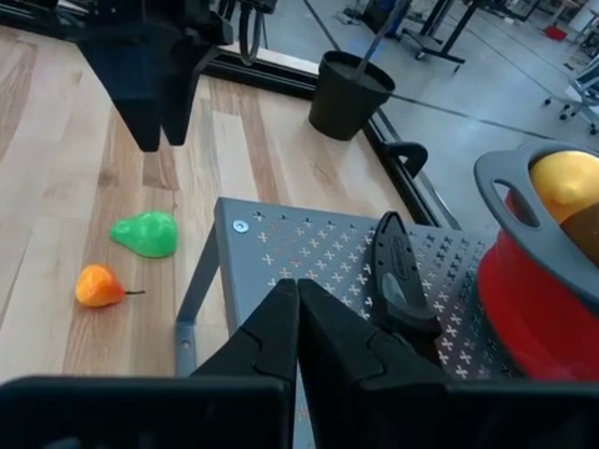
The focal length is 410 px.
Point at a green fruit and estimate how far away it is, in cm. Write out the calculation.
Pixel: (146, 232)
Edge pixels: (110, 234), (176, 234)
Size in the image = 176 − 110 = 66 px
True size ≈ 5.8 cm
Depth = focal length × true size / size in the image = 410 × 5.8 / 66 = 36.0 cm
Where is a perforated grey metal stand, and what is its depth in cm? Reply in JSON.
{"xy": [273, 242], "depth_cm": 22.8}
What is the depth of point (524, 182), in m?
0.197
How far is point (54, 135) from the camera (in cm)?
43.2
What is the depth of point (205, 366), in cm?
6.2
